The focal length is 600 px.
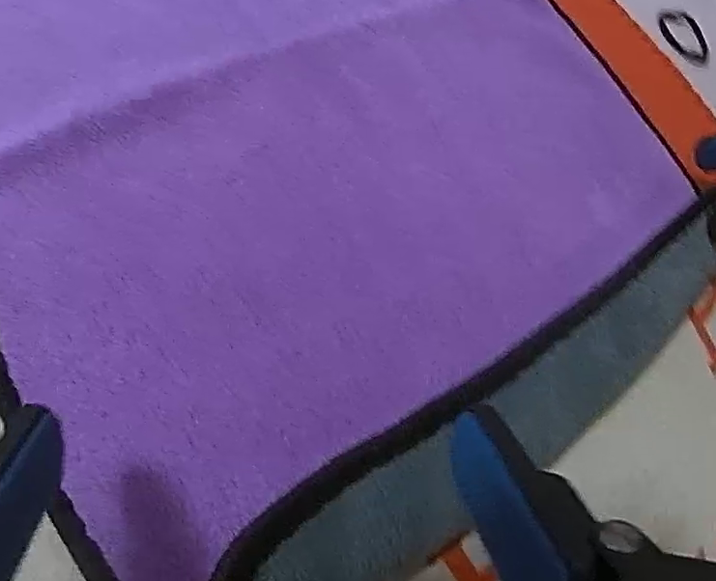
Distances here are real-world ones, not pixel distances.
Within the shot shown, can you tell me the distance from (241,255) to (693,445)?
191 millimetres

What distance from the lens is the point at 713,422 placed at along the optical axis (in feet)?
0.71

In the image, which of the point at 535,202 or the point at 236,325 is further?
the point at 535,202

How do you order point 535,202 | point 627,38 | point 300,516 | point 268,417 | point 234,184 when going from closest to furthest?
point 300,516
point 268,417
point 234,184
point 535,202
point 627,38

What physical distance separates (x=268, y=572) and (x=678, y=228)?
0.20 metres

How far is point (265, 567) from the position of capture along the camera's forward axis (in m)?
0.12

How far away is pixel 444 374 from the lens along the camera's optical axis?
7.00 inches

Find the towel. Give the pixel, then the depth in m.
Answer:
[255,107], 0.191 m

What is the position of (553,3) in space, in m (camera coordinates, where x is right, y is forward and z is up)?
(0.109, 0.276, 0.147)

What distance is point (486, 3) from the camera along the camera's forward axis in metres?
0.26

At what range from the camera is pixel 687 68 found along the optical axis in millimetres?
313

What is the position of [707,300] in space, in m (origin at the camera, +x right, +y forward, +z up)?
(0.162, 0.239, -0.007)

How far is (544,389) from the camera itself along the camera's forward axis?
0.17 meters

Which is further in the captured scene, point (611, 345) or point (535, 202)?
point (535, 202)

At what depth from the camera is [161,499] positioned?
0.456 feet

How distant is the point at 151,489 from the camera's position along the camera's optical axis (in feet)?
0.46

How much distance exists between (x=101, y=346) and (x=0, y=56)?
11.2cm

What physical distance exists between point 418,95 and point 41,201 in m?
0.14
